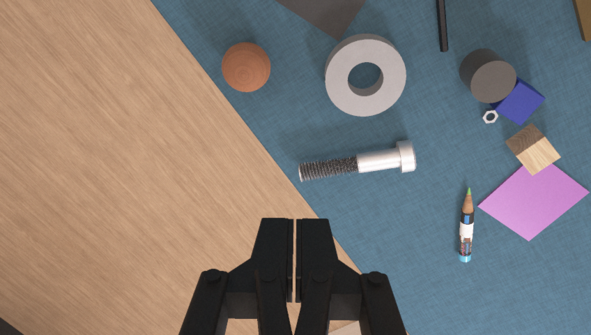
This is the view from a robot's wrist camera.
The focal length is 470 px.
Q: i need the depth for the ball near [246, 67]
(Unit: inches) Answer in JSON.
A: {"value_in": 16}
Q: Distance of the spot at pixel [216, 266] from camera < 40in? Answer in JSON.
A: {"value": false}
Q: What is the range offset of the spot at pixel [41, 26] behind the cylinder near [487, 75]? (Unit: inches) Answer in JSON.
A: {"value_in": 30}
